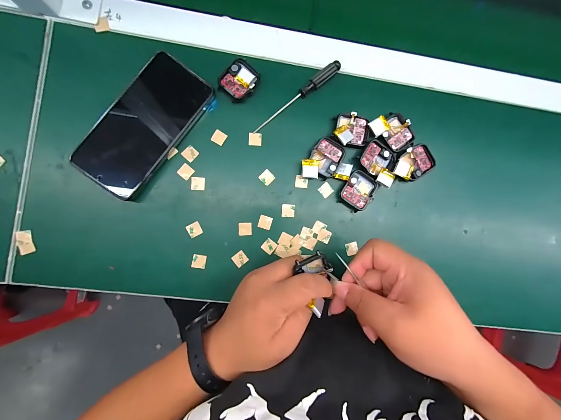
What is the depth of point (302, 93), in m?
0.282
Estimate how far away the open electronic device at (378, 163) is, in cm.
29.2
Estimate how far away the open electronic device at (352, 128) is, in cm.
29.2
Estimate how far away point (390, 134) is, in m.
0.287
